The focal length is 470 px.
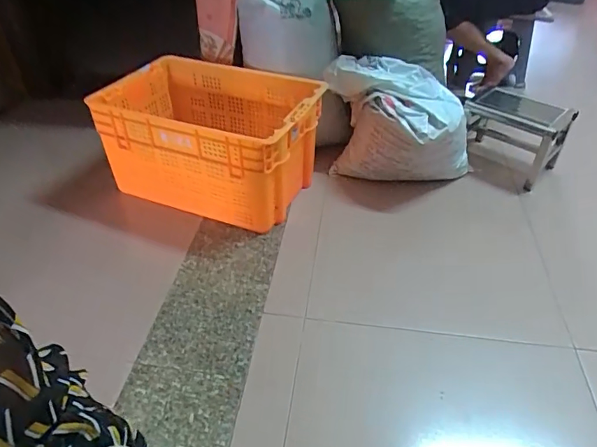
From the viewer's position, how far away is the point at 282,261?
65.41 inches

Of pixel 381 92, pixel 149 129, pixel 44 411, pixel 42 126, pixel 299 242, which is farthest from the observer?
pixel 42 126

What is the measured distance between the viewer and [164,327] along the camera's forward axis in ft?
3.623

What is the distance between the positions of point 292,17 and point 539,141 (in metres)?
0.889

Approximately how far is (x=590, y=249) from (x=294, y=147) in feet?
3.596

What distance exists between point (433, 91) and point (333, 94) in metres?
0.325

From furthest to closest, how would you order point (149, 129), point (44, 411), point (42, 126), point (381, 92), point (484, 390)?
point (42, 126) → point (381, 92) → point (149, 129) → point (484, 390) → point (44, 411)

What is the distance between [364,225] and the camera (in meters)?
1.584

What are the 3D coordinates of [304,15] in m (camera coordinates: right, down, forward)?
(0.019, -0.664, 1.485)

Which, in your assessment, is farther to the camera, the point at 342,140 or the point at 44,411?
the point at 342,140

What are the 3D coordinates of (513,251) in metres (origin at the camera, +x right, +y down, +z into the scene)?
(0.764, 0.101, 1.660)

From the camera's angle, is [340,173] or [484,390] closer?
[484,390]

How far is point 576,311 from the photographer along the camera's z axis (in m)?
1.671

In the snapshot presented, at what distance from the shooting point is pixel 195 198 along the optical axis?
1.399 metres

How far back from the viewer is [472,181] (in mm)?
1583

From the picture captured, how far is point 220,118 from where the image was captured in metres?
1.678

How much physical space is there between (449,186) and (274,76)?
26.83 inches

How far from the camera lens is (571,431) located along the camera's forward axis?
922 mm

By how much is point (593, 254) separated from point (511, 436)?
37.23 inches

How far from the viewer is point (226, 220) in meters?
1.395

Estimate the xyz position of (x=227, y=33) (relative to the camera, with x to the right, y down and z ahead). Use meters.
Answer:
(-0.243, -0.651, 1.602)

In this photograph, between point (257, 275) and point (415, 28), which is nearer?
point (257, 275)

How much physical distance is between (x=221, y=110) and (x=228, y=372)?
0.986 m
